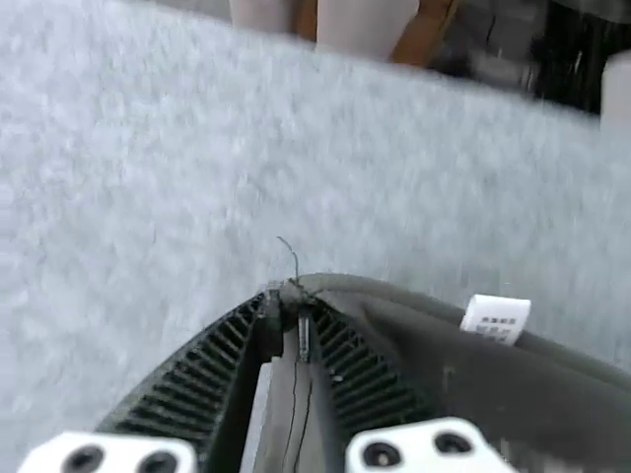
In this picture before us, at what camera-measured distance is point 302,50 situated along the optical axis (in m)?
0.305

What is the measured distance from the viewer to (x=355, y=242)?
0.270 meters

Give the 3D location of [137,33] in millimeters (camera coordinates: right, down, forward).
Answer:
(-114, -136, 310)

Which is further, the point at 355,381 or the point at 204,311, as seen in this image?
the point at 204,311

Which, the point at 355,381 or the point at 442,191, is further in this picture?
the point at 442,191

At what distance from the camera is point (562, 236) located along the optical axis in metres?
0.270

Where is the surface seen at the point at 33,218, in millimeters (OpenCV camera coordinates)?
(-166, -8, 276)

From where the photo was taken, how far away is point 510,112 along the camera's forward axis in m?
0.292

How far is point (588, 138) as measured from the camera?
0.946 feet

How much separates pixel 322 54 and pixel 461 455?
28.0 centimetres

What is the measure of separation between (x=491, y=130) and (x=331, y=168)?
0.348ft

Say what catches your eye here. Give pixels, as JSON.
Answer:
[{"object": "small white care label", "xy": [495, 319]}]

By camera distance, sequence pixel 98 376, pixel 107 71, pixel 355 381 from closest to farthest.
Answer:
pixel 355 381 → pixel 98 376 → pixel 107 71

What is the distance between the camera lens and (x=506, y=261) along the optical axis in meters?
0.266

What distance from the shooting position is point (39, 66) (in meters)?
0.304

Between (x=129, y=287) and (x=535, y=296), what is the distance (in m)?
0.236

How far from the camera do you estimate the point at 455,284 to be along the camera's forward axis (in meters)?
0.264

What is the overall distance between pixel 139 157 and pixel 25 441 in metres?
0.172
